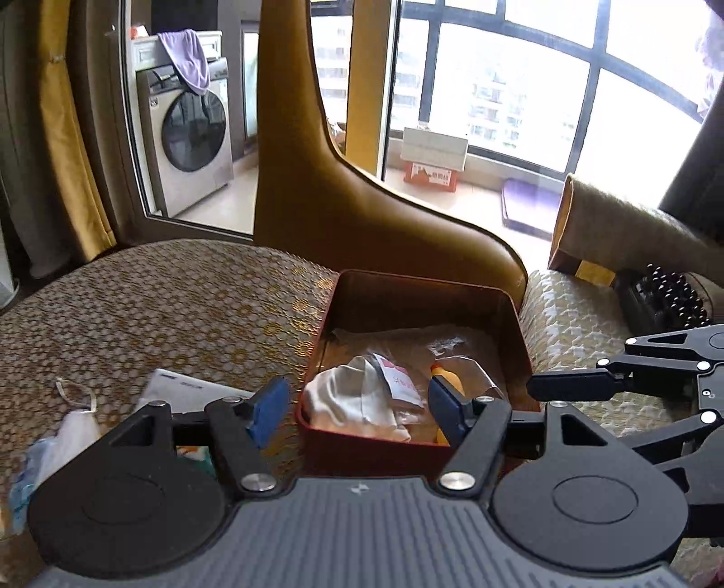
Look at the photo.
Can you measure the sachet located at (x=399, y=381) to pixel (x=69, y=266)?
That's roughly 1.697 m.

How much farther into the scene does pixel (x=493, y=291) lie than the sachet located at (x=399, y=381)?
0.060 m farther.

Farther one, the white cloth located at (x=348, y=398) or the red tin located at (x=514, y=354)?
The red tin, by depth.

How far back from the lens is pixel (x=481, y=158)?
Its depth is about 2.051 m.

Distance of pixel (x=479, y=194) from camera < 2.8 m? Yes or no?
yes

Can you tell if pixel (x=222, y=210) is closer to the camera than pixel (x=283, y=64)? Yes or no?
no

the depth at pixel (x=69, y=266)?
Around 1.177 m.

